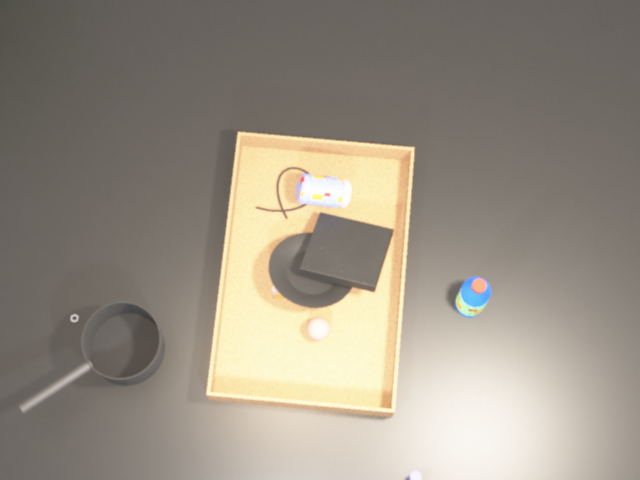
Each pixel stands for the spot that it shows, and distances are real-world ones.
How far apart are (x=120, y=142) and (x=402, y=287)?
0.743 meters

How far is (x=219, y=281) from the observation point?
2.702 metres

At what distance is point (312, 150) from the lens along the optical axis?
2775mm

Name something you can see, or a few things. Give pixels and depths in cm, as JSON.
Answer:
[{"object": "box", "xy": [346, 252], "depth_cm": 264.0}]

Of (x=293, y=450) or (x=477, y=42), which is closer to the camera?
(x=293, y=450)

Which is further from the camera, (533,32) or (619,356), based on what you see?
(533,32)

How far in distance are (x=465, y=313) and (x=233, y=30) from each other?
876 millimetres

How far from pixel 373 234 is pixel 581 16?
765mm

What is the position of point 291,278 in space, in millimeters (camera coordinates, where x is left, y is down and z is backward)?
(63, 85, -2644)

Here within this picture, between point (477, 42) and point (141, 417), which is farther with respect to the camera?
point (477, 42)

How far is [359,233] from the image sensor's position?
2674mm

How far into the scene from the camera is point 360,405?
2.623 m

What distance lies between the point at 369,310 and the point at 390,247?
0.154m

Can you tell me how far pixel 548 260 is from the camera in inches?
107.12

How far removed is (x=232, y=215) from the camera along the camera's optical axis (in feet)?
8.876

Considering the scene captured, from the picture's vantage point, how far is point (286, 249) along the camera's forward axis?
267.3cm

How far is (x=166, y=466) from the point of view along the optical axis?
8.484 feet

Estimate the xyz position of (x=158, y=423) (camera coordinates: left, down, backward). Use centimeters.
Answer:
(35.1, 39.8, -261.2)
